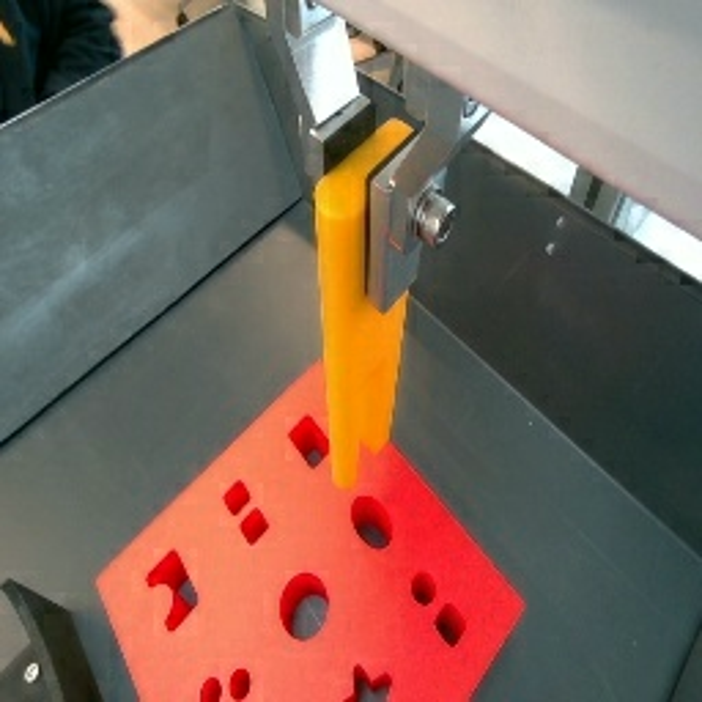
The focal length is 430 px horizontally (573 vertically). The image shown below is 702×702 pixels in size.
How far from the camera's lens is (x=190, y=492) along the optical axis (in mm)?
354

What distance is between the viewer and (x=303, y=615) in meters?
0.351

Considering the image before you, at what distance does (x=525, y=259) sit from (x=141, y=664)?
394 millimetres

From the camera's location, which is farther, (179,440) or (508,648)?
(179,440)

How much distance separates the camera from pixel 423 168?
110 millimetres

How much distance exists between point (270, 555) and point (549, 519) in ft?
0.800

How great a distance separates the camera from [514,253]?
395 millimetres

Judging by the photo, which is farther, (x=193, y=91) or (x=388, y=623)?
(x=193, y=91)

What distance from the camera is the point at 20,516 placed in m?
0.405

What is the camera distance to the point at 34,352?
0.451 metres

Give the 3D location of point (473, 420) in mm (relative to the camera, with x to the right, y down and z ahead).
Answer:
(129, 52, 425)

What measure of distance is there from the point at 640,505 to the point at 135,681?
42.2 cm

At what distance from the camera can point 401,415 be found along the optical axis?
0.432m

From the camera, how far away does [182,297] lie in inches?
20.49

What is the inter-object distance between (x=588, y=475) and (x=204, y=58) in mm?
549

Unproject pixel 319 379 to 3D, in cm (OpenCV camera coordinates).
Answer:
(-2.2, 2.0, 39.8)

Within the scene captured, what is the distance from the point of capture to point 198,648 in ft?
0.986

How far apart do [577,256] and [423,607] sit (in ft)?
0.808

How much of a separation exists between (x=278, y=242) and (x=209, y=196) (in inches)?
3.70

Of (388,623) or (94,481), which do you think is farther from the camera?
(94,481)

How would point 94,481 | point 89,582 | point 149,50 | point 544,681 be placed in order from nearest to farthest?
1. point 544,681
2. point 89,582
3. point 94,481
4. point 149,50

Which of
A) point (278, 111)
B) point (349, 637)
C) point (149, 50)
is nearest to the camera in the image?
point (349, 637)

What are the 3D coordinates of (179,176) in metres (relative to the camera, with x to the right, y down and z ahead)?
(-0.197, -0.157, 0.513)
